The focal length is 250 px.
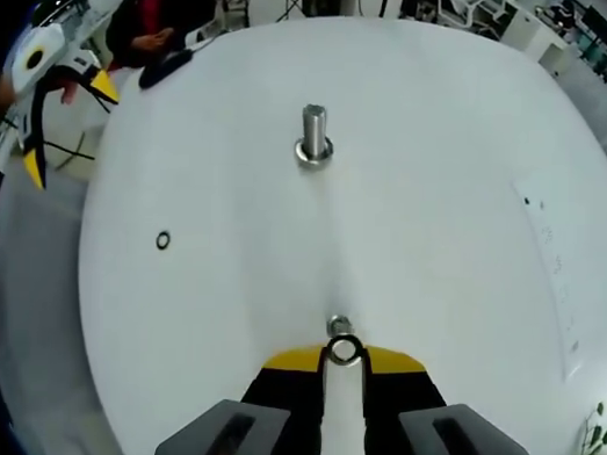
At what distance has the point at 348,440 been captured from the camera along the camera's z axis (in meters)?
0.149

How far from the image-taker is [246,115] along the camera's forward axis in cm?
27.1

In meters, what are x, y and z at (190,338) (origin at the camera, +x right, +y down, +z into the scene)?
(-0.103, 0.096, 0.188)

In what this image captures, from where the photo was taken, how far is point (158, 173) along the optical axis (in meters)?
0.250

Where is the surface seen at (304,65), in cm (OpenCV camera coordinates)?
(-0.6, -23.6, 30.3)

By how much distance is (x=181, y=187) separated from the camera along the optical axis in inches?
9.47

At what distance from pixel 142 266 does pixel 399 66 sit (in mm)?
433

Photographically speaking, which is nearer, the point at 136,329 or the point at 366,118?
the point at 136,329

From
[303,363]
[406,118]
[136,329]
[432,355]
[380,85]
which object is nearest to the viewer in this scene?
[303,363]

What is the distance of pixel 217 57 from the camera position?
0.331 meters

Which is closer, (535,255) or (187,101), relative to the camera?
(535,255)

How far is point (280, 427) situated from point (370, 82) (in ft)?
1.170

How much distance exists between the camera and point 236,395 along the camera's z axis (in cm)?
16.9

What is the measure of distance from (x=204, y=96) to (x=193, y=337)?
29.8 centimetres

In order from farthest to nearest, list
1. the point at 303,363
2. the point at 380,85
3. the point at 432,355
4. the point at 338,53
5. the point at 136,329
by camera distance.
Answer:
1. the point at 338,53
2. the point at 380,85
3. the point at 136,329
4. the point at 432,355
5. the point at 303,363

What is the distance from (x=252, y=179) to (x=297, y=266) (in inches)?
3.84

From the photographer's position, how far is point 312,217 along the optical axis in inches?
8.67

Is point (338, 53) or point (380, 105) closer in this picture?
point (380, 105)

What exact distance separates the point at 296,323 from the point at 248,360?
0.053 metres

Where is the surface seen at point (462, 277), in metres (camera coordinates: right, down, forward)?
(0.148, 0.046, 0.192)

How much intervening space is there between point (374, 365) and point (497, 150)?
32.3 cm

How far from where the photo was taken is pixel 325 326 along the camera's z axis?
0.187m

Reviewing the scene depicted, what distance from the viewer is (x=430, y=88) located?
28.4cm
